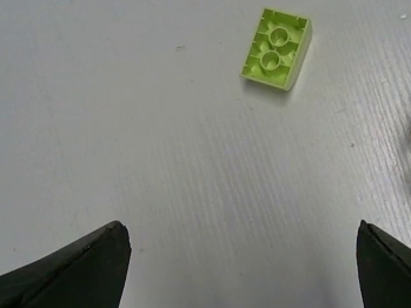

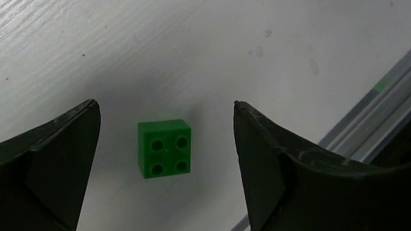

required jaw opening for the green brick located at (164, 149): 3.4cm.
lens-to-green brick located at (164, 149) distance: 19.4cm.
